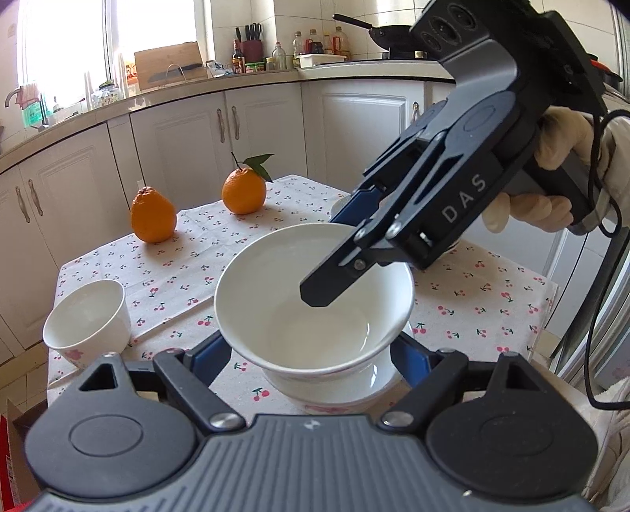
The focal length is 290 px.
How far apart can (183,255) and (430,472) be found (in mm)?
433

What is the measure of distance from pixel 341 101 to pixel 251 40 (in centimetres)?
76.9

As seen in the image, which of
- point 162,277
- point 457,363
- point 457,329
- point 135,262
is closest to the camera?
point 457,363

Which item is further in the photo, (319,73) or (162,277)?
(319,73)

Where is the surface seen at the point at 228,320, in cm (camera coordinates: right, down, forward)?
(-4.5, 2.9, 15.0)

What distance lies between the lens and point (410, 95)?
0.80 meters

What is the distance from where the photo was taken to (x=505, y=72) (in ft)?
0.30

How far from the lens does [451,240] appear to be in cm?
9.5

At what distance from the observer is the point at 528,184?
0.13 m

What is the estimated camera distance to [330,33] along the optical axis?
4.272 feet

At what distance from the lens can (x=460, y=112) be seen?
0.386 ft

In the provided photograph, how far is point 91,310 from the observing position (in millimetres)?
268

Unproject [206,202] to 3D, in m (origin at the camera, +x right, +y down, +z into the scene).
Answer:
(-0.443, -0.262, 1.157)

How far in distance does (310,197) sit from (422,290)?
1.050 feet

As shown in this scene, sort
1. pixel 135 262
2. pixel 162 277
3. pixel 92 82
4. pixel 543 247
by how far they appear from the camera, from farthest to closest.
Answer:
pixel 92 82
pixel 543 247
pixel 135 262
pixel 162 277

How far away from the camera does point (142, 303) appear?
1.058ft

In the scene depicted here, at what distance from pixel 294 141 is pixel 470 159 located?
4.364ft

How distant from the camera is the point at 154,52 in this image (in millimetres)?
1038

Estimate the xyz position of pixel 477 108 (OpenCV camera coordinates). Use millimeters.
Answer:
(74, -70, 102)

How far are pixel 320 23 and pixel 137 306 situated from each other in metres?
1.73

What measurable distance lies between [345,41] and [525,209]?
5.753 feet

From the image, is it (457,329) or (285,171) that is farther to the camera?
(285,171)
